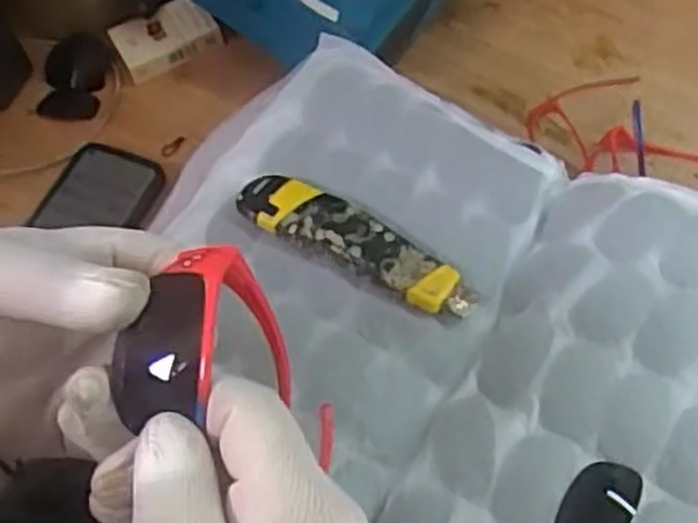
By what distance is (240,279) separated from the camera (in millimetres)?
284

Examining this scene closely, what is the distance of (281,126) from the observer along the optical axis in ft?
1.806

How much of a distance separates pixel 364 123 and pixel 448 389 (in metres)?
0.185

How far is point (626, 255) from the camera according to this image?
485 mm

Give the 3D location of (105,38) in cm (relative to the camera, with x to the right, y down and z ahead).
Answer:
(-21.6, -19.8, 74.7)

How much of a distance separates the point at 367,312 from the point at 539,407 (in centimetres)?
11.1

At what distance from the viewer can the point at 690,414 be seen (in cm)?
44.2

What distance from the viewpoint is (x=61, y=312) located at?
10.50 inches

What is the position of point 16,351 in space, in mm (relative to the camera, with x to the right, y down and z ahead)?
(-114, 31, 289)

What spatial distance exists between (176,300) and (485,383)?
0.795ft

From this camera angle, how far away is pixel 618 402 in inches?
17.70

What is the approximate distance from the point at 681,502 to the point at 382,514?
15.3 centimetres

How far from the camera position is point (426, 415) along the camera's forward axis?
47.6 cm

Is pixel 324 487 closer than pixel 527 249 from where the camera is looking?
Yes

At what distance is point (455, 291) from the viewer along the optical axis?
0.484m

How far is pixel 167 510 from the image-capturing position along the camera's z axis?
23.3cm

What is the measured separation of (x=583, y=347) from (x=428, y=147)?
165 mm

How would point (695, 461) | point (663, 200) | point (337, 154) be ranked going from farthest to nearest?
1. point (337, 154)
2. point (663, 200)
3. point (695, 461)

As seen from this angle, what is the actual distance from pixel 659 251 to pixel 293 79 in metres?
0.264

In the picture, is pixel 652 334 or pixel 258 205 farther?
pixel 258 205

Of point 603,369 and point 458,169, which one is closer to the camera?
point 603,369

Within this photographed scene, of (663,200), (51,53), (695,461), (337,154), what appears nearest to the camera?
(695,461)

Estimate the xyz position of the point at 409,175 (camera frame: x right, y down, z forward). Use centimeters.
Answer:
(3.9, -5.6, 53.8)
